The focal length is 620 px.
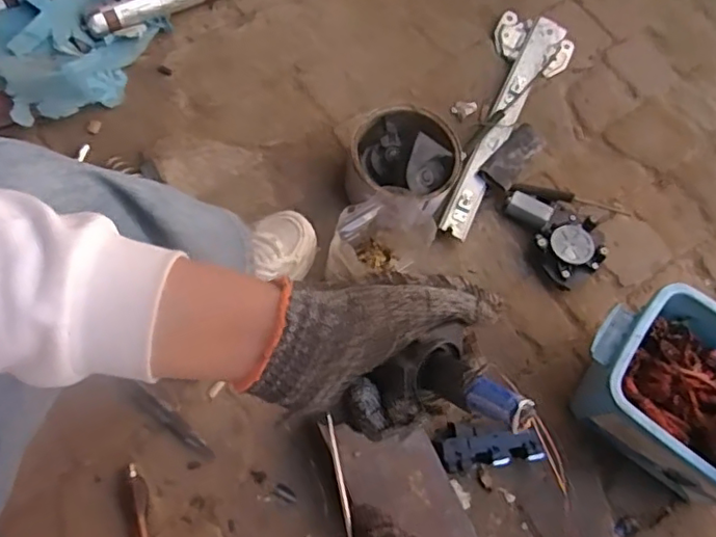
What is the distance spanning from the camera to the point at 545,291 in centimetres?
89.6

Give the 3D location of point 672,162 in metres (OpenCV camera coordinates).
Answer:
(0.496, -0.166, 1.001)

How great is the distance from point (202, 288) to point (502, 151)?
0.738m

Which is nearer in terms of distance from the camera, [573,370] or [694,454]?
[694,454]

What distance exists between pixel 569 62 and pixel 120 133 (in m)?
0.719

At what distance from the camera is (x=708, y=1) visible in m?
1.120

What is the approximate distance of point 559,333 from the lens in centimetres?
87.7

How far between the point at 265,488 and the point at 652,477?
0.500 metres

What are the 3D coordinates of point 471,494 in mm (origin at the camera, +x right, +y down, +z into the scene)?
(145, 290, 785)

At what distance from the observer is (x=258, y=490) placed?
0.755 meters

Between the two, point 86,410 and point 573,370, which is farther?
point 573,370

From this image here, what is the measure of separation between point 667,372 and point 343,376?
58.0 cm

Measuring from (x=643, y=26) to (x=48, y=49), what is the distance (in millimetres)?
942

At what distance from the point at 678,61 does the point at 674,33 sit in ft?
0.178

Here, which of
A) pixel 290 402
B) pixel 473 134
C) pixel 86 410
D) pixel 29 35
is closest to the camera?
pixel 290 402

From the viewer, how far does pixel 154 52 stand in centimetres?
95.3

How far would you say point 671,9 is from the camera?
1.103 m

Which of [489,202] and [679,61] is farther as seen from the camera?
[679,61]

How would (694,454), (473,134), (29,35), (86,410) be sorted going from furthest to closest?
(473,134), (29,35), (86,410), (694,454)

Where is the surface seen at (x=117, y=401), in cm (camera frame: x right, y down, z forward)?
(-30.1, 16.7, 76.4)

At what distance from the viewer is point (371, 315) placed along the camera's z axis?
29.3 centimetres

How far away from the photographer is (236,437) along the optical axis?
2.492 feet

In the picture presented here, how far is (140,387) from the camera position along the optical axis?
0.768 meters
